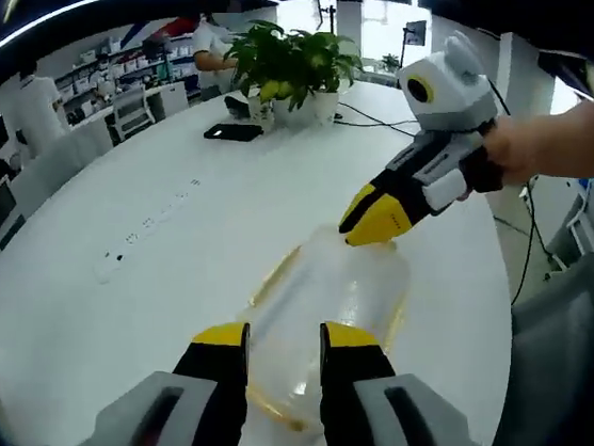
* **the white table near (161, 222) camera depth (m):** 0.331
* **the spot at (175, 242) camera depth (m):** 0.300
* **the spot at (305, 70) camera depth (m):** 0.478
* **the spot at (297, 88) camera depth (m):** 0.499
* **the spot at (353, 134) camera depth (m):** 0.581
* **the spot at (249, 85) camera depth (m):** 0.571
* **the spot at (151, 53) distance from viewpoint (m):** 2.487
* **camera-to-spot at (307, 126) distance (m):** 0.615
